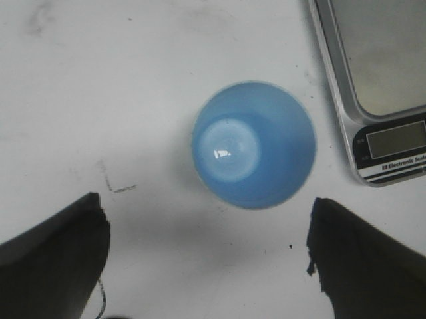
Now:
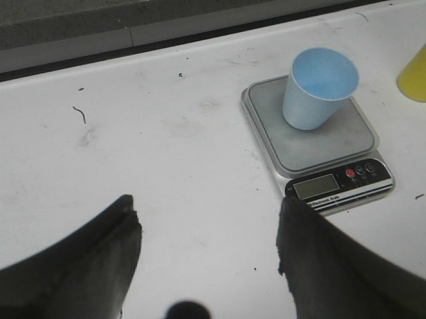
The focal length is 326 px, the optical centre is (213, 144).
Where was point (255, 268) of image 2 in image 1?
[290, 245]
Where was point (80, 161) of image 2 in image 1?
[29, 61]
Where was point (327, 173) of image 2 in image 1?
[418, 119]
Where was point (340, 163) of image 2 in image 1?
out of view
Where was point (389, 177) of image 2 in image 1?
out of view
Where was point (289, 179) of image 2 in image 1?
[363, 125]
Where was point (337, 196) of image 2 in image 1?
[425, 156]
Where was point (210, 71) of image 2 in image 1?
out of view
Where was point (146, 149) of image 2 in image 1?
[140, 50]
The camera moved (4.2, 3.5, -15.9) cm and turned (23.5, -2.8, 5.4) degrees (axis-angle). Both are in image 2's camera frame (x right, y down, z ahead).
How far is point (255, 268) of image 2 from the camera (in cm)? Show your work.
Same point in image 1: (290, 245)
Lens distortion: small
Corrected for the turn = (290, 245) rotated by (-23.5, 2.8, -5.4) degrees = (349, 416)
Parallax in y = 416 − 268 = 148 px
Pixels from centre = 416 − 144 = 272 px
Depth = (focal length × move down − pixels from centre × move ahead) / parallax = (326 × 3.5 − 272 × (-15.9)) / 148 = (1141 − (-4324.8)) / 148 = 5465.8 / 148 = 36.9 cm
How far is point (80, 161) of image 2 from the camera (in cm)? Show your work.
Same point in image 1: (29, 61)
Lens distortion: small
Corrected for the turn = (29, 61) rotated by (-23.5, 2.8, -5.4) degrees = (50, 214)
Parallax in y = 214 − 161 = 53 px
Pixels from centre = 214 − 144 = 70 px
Depth = (focal length × move down − pixels from centre × move ahead) / parallax = (326 × 3.5 − 70 × (-15.9)) / 53 = (1141 − (-1113)) / 53 = 2254 / 53 = 42.5 cm
